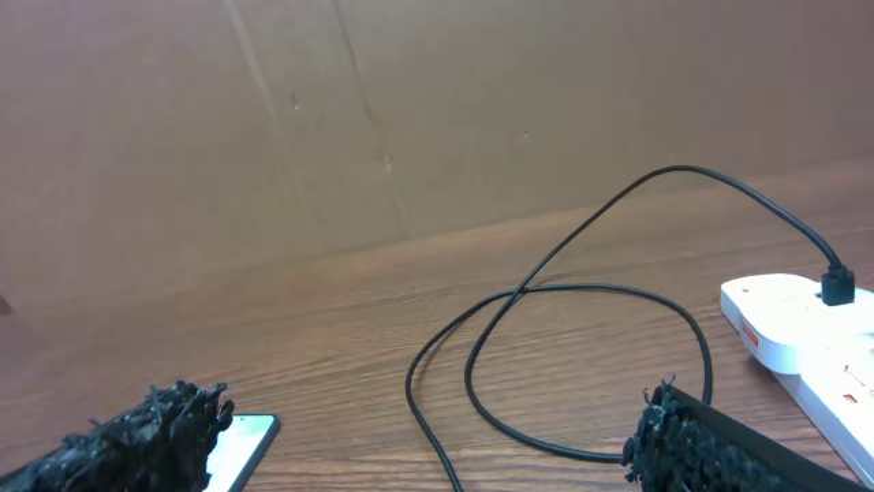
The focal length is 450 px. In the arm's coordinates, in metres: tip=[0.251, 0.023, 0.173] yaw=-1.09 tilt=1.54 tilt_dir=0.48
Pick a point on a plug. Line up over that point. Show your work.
Plug: pixel (839, 280)
Going straight down, the gripper lands: below the picture
Offset right in the picture ≈ 0.211 m
Offset up in the picture ≈ 0.149 m
Picture right, in the arm's axes = (cos(yaw), sin(yaw)) = (cos(-1.09), sin(-1.09)) = (0.462, -0.887)
Picture up, in the arm's axes = (-sin(yaw), cos(yaw)) = (0.887, 0.462)
Move = offset right × picture right + offset up × picture up = 0.211 × (0.462, -0.887) + 0.149 × (0.887, 0.462) = (0.230, -0.118) m
New position = tip + move = (0.251, 0.023) + (0.230, -0.118) = (0.481, -0.095) m
Distance to move = √(0.230² + (-0.118)²) = 0.259 m
Already lined up (within 0.02 m)? 0.259 ≥ 0.02, so no
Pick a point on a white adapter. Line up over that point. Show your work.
White adapter: pixel (809, 336)
Going straight down, the gripper lands: below the picture
Offset right in the picture ≈ 0.187 m
Offset up in the picture ≈ 0.135 m
Picture right, in the arm's axes = (cos(yaw), sin(yaw)) = (cos(-1.09), sin(-1.09)) = (0.462, -0.887)
Picture up, in the arm's axes = (-sin(yaw), cos(yaw)) = (0.887, 0.462)
Move = offset right × picture right + offset up × picture up = 0.187 × (0.462, -0.887) + 0.135 × (0.887, 0.462) = (0.206, -0.103) m
New position = tip + move = (0.251, 0.023) + (0.206, -0.103) = (0.457, -0.080) m
Distance to move = √(0.206² + (-0.103)²) = 0.230 m
Already lined up (within 0.02 m)? 0.230 ≥ 0.02, so no
